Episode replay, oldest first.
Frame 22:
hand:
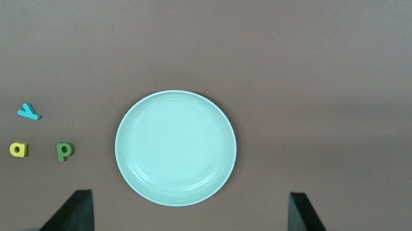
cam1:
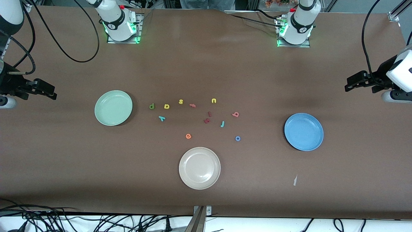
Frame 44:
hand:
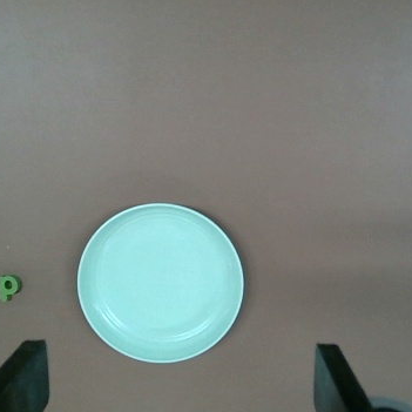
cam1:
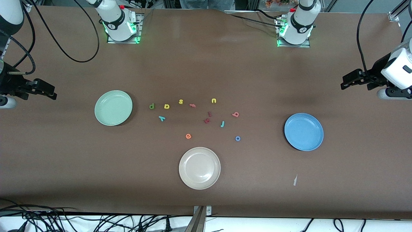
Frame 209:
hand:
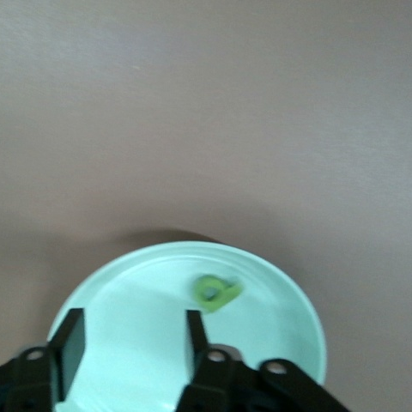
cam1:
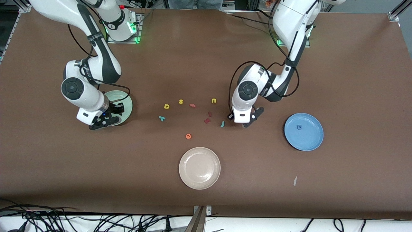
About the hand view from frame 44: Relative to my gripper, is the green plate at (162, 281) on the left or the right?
Horizontally, the green plate at (162, 281) is offset from the gripper to the left.

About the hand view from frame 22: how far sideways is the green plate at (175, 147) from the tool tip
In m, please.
Relative to the jaws, the side-to-side position of the green plate at (175, 147) is 0.05 m left.

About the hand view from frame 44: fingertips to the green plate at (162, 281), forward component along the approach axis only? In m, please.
The fingertips would come level with the green plate at (162, 281) after a forward move of 0.39 m.

